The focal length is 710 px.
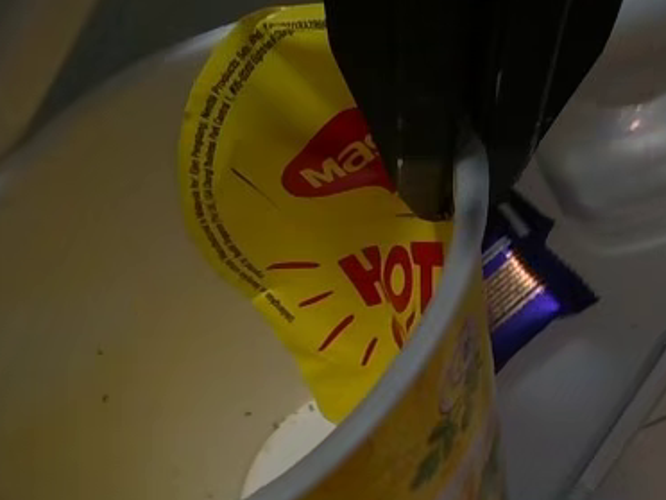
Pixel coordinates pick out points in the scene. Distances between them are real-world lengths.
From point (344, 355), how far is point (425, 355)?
73 millimetres

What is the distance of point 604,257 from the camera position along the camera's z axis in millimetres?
254

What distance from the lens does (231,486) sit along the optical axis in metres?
0.176

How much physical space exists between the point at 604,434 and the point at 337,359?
0.151 m

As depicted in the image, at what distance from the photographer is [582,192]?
0.761 ft

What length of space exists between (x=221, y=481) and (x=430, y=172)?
11.6cm

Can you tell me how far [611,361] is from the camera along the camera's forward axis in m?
0.253

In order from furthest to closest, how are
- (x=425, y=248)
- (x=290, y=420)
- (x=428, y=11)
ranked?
(x=290, y=420)
(x=425, y=248)
(x=428, y=11)

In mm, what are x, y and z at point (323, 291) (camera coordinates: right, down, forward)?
(-2, 8, 140)

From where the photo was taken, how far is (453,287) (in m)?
0.077

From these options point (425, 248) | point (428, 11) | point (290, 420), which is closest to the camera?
point (428, 11)

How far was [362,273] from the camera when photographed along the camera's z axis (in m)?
0.138

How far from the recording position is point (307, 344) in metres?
0.145

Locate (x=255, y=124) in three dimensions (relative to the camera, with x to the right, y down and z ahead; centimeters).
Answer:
(-1.2, -2.0, 11.4)

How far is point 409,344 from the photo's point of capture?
0.246 feet

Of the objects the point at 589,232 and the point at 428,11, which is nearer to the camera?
the point at 428,11

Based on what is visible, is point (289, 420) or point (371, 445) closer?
point (371, 445)

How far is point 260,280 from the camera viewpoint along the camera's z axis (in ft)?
0.458

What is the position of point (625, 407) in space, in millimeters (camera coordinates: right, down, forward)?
(107, 58, 252)

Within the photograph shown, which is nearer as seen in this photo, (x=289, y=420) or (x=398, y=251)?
(x=398, y=251)

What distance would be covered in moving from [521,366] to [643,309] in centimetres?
4.8

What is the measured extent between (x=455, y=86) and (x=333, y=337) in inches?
2.99

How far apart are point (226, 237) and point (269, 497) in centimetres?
7.2
